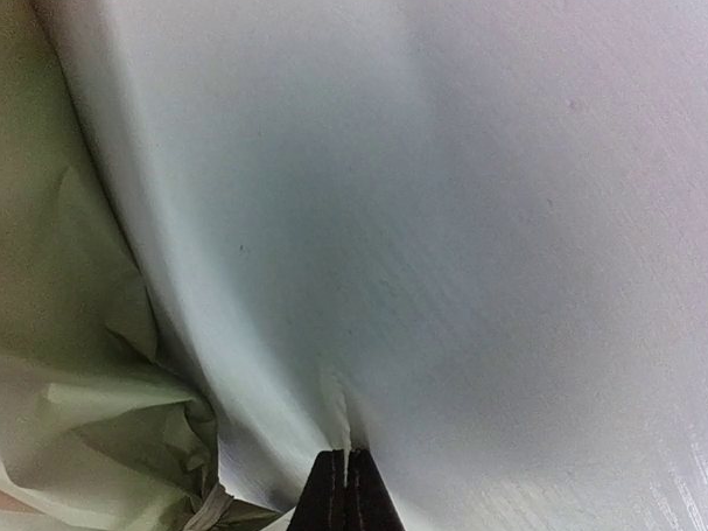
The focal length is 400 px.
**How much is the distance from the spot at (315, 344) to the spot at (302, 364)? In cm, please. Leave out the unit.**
1.0

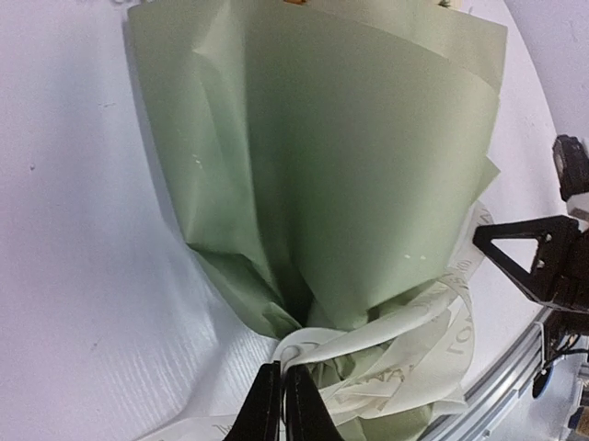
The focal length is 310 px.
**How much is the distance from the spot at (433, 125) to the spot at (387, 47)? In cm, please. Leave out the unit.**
2.8

